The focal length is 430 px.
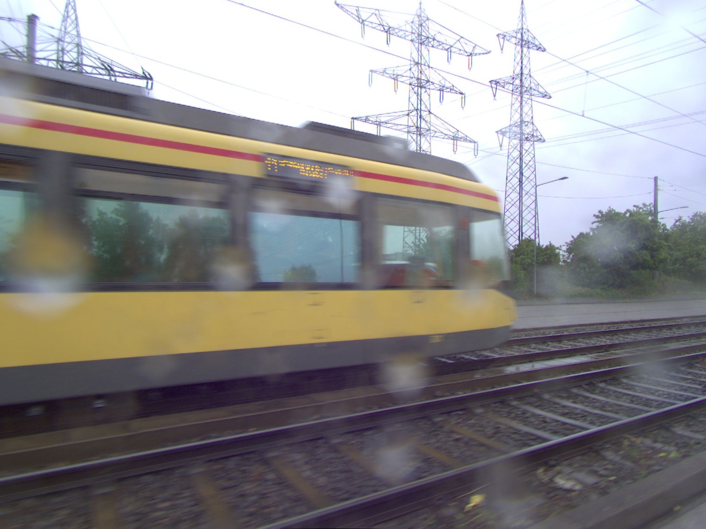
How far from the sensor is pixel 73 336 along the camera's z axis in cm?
401

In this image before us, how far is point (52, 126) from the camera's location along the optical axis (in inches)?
158

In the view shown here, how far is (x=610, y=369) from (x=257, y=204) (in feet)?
21.1

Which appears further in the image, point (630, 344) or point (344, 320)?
point (630, 344)

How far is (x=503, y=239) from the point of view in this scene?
24.7 ft

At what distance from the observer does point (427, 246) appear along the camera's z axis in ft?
21.0

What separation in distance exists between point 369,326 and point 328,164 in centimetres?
215

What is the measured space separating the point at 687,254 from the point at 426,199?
6049 centimetres

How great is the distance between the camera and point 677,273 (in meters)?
53.3

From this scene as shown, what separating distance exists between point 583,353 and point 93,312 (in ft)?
27.0

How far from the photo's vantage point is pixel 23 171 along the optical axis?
3860mm

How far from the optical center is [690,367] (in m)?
8.07

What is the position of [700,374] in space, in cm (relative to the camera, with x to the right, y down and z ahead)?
(590, 179, 761)

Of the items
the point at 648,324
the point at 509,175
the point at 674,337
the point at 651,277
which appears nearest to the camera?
the point at 509,175

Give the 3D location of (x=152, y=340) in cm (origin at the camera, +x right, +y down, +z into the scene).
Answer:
(-206, 75, 438)

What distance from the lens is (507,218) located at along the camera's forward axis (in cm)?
765

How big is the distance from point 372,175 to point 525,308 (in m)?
3.92

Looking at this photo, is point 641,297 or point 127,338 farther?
point 641,297

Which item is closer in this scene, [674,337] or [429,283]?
[429,283]

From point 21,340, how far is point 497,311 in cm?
645

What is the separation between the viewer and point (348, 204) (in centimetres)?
578

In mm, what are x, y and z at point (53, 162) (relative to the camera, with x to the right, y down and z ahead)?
(-2785, -914, 3935)

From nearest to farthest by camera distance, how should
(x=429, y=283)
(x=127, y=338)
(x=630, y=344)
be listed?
1. (x=127, y=338)
2. (x=429, y=283)
3. (x=630, y=344)
